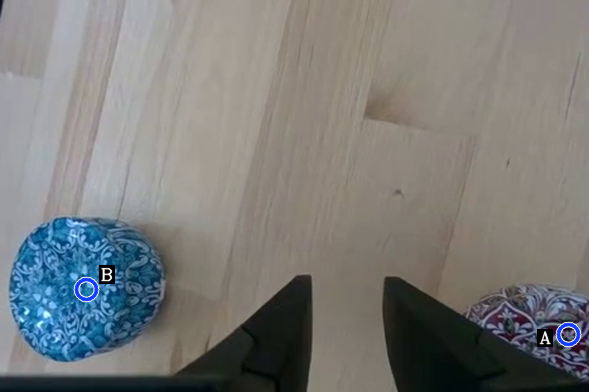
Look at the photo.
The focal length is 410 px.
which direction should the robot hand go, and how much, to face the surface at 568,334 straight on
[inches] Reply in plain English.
Just 2.4 inches to the right and 0.5 inches down.

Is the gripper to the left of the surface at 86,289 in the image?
No

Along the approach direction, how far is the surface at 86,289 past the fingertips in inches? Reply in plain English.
The surface at 86,289 is 1.9 inches ahead.

